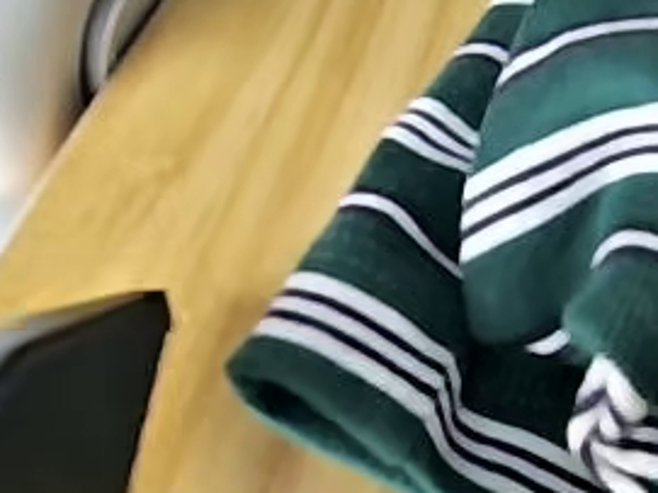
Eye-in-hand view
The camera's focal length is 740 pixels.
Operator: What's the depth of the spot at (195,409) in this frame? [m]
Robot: 0.099 m
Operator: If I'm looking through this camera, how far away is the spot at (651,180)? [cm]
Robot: 8.8 cm
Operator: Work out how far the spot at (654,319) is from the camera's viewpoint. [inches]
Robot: 3.3 in
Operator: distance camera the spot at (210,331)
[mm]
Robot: 100 mm
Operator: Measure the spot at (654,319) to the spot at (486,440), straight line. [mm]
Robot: 27 mm
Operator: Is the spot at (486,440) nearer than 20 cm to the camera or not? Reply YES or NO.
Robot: YES
